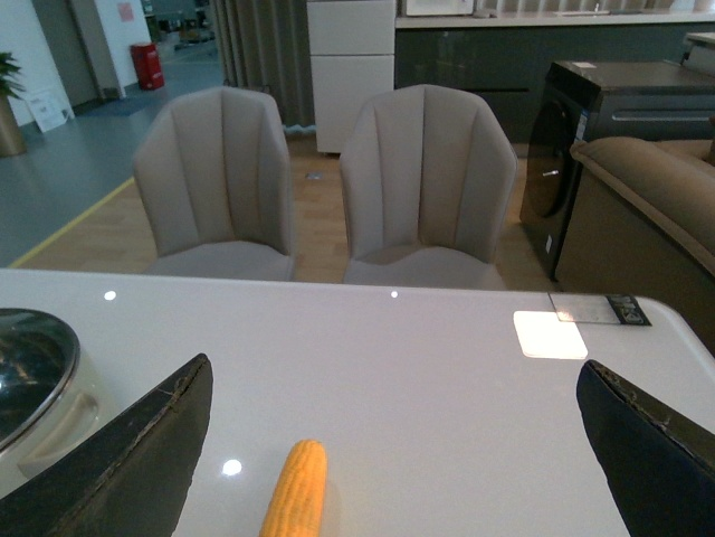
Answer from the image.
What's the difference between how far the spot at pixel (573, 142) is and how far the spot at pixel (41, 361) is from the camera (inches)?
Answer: 52.3
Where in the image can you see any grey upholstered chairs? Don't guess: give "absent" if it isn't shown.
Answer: (218, 168)
